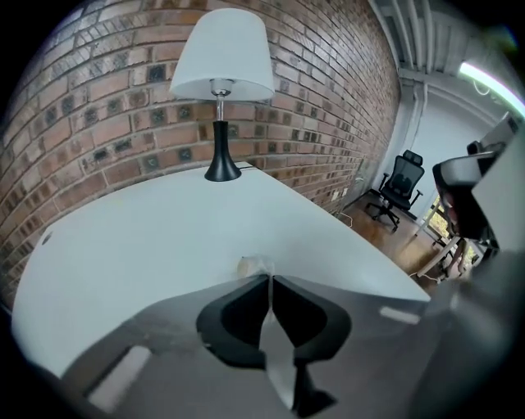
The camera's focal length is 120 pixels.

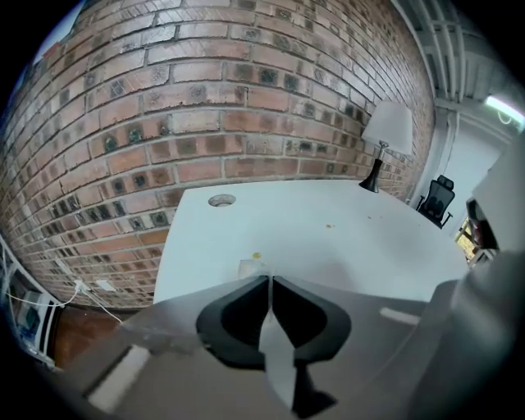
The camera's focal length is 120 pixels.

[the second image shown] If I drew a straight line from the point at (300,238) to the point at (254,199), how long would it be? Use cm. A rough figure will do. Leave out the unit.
14
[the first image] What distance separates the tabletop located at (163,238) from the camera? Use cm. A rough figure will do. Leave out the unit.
14
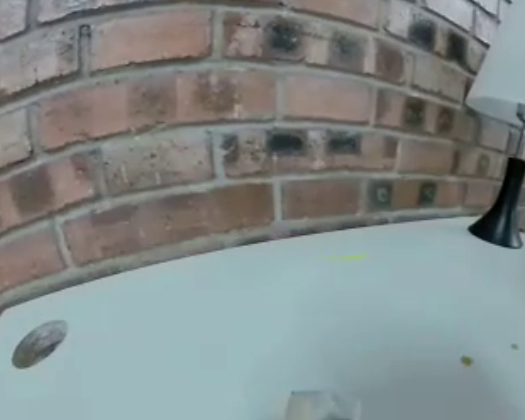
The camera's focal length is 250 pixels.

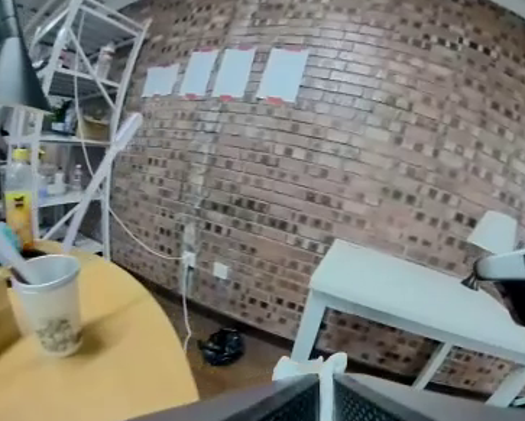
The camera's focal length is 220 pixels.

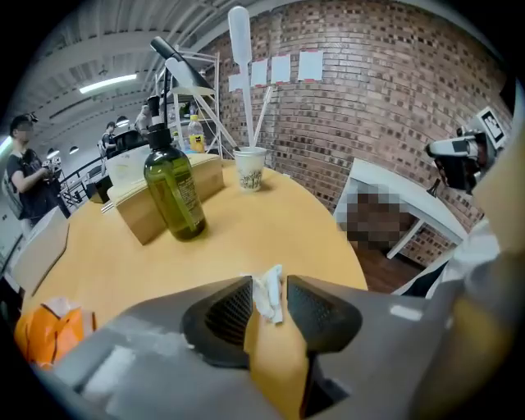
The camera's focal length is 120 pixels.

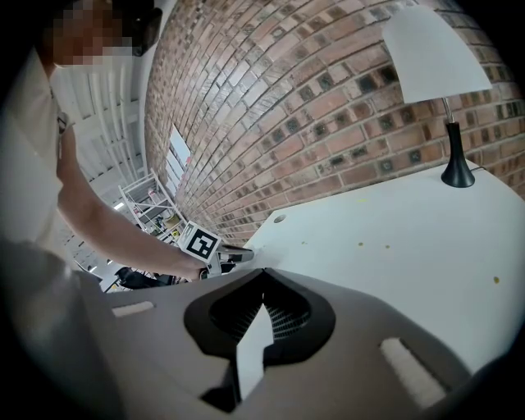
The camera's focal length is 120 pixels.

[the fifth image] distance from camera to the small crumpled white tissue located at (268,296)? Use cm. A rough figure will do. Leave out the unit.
11
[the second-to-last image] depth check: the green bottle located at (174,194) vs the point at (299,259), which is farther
point at (299,259)
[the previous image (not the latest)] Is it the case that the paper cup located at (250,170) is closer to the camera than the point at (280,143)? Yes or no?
yes
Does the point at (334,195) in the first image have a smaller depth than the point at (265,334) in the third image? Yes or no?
no
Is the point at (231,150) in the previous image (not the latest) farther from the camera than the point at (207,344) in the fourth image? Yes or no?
yes
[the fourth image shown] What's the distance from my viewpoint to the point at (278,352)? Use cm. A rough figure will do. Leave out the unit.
116
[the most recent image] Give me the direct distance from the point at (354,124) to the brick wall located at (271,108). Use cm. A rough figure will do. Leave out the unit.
28
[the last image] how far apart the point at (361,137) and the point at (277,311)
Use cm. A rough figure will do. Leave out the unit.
45
